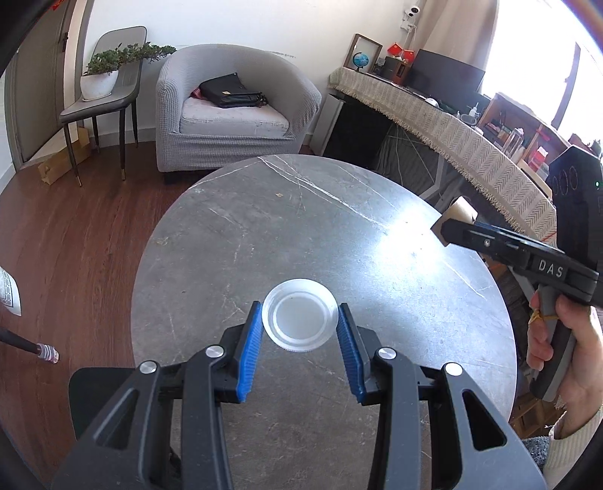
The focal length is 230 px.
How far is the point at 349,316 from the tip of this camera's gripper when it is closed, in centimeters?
3.5

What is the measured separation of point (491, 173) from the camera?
1.952 feet

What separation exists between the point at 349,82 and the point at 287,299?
5.208 feet

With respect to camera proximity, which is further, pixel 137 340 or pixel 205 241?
pixel 205 241

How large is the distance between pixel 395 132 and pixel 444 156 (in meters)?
0.852

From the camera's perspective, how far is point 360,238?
25.4cm

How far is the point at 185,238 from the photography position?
184 millimetres

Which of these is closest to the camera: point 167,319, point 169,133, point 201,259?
point 167,319

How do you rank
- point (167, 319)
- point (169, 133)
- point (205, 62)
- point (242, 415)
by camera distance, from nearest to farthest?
point (242, 415) → point (167, 319) → point (169, 133) → point (205, 62)

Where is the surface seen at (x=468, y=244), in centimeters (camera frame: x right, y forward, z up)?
(12.3, 13.6, 0.4)

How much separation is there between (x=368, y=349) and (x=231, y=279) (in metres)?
0.122

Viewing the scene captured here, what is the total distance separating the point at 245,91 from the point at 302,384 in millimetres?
1235

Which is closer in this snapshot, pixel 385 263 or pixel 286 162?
pixel 385 263

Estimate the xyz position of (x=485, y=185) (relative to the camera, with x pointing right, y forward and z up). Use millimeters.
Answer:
(689, 627, 237)

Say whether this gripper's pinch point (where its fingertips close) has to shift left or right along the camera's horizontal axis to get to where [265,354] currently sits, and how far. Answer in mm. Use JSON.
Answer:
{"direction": "left", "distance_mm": 22}

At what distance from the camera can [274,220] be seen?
0.232m

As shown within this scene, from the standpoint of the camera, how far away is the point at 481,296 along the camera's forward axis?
0.256 m

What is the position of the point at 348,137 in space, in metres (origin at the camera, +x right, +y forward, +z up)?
(0.343, 1.453, 0.781)

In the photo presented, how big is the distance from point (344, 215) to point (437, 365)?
19.7cm

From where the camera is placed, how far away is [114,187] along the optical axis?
2.822 feet

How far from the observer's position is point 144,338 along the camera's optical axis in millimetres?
120

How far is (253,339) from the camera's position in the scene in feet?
0.304

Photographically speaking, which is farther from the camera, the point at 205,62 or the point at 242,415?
the point at 205,62

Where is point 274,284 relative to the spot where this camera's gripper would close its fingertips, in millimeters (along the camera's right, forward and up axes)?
(-19, 52, 8)

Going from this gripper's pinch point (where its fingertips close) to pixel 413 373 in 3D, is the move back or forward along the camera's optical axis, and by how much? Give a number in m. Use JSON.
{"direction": "back", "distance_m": 0.067}

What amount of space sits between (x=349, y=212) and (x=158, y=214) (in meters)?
0.875

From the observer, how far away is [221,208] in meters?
0.221
